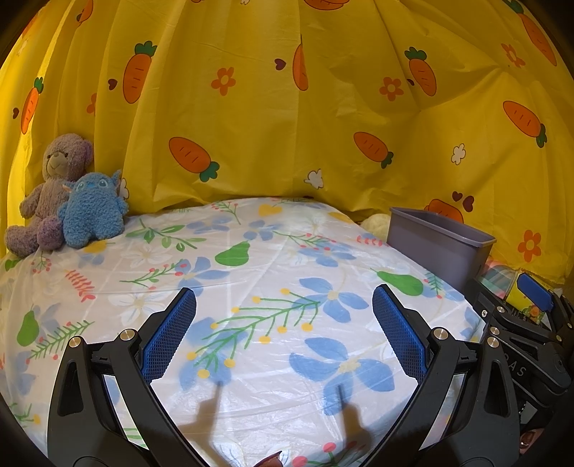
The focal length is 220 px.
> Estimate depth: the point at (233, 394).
~0.147 meters
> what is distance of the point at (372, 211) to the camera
~0.711 meters
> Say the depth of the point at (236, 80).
~0.454 meters
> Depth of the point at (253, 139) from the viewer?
~0.515 meters
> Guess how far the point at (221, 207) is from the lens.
~0.556 meters
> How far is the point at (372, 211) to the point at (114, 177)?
~0.803 meters
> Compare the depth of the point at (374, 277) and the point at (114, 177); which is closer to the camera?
The point at (374, 277)
